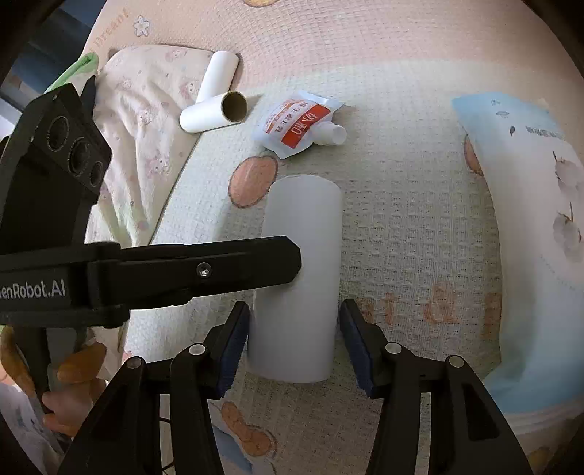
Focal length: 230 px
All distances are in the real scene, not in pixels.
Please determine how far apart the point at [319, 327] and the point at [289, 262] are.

around 3.2 cm

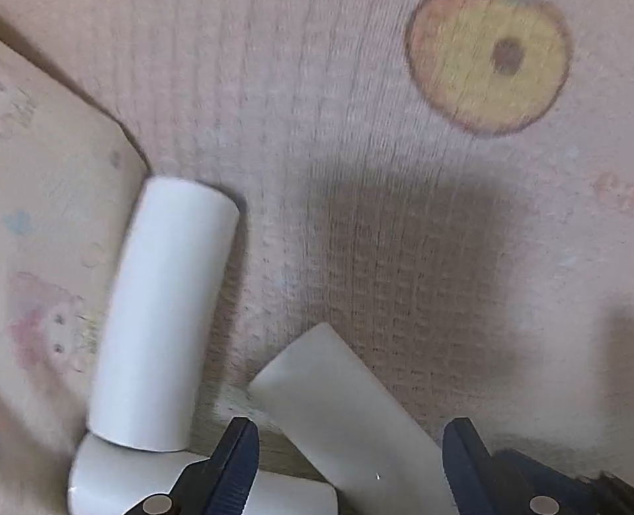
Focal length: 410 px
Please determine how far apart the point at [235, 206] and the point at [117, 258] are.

around 5.1 cm

